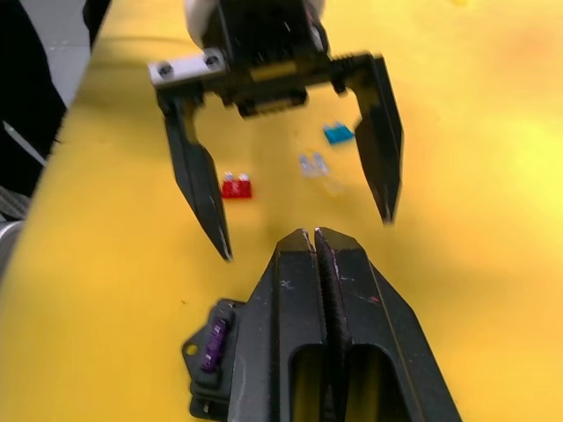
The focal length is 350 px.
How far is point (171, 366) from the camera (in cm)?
15.8
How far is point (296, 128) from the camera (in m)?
0.24
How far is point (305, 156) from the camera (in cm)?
22.8
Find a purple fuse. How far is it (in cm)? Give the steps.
Location: (215, 342)
Edges: (208, 371), (221, 319)
Size in the image = √((221 - 208)² + (371 - 319)²) = 54 px
Actual size ≈ 2.2 cm
Distance from the camera = focal length × actual size / size in the image = 350 × 2.2 / 54 = 14.3 cm
